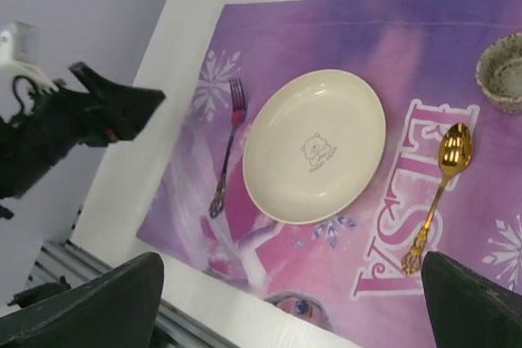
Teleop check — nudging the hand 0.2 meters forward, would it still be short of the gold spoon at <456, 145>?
yes
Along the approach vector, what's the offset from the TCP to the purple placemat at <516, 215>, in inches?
About 6.7 inches, forward only.
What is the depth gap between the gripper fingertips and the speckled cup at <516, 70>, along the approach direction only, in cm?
Approximately 30.3 centimeters.
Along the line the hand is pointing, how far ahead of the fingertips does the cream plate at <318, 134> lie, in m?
The cream plate at <318, 134>: 0.339 meters.
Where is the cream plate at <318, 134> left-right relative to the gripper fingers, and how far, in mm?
25 millimeters right, more or less.
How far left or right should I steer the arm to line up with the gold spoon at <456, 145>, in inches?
6.3 inches right.
